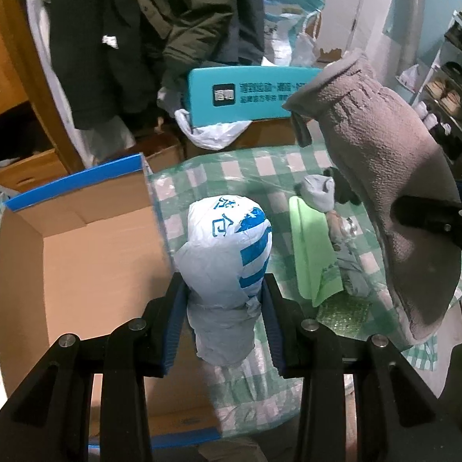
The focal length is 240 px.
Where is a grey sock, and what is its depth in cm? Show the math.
Pixel: (318, 191)
Opposite edges: (316, 174), (316, 210)
Size in pixels = 210 − 174 = 36 px
True size ≈ 5.5 cm
Distance from the camera = focal length × true size ÷ size in pixels = 240 × 5.5 ÷ 36 = 36.7 cm
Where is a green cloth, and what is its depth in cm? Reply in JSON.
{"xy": [313, 255], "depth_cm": 32.5}
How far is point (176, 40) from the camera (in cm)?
39.5
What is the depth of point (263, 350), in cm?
25.3
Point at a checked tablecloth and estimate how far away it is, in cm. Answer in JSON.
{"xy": [262, 164], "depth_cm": 40.0}
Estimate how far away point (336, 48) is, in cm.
137.0
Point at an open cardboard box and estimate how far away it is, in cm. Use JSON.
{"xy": [74, 266], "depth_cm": 31.0}
